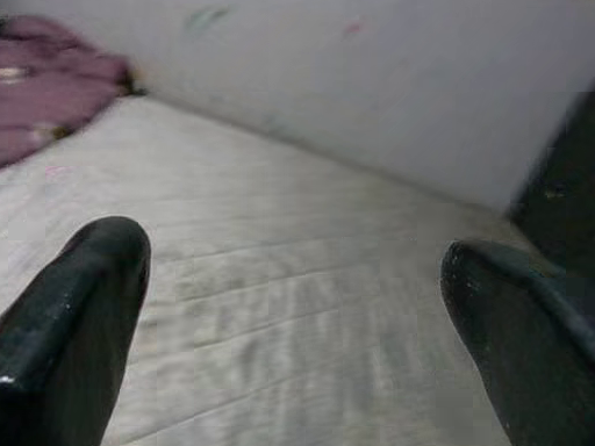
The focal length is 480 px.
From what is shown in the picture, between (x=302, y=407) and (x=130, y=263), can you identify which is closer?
(x=130, y=263)

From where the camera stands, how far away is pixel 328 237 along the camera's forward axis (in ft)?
3.366

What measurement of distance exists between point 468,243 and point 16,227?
76.5cm

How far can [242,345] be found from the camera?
0.652 m

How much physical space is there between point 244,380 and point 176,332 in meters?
0.114

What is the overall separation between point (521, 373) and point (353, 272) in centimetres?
86.3

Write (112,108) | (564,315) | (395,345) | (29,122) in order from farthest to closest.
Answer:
1. (112,108)
2. (29,122)
3. (395,345)
4. (564,315)

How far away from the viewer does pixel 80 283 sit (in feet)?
0.229

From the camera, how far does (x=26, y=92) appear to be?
106.0cm

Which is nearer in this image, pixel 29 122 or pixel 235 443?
pixel 235 443

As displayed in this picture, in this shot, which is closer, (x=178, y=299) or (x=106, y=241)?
(x=106, y=241)

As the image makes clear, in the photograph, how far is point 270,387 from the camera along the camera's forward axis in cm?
60.5

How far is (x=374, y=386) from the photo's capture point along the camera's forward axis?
0.678 m

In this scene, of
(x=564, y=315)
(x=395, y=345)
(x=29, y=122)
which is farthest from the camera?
(x=29, y=122)

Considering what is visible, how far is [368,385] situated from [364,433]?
0.089 meters

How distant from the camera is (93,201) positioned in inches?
32.73

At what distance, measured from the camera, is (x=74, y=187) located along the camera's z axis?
85.2cm

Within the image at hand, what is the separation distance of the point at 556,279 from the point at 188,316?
2.077 feet

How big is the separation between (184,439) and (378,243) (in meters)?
0.684

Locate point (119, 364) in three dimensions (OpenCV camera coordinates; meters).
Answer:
(-0.033, 0.026, 0.085)

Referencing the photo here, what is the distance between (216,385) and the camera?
57.8 centimetres

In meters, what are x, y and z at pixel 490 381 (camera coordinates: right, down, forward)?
(0.035, 0.029, 0.087)

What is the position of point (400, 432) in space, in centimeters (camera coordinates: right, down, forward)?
(13.2, 27.2, 61.9)
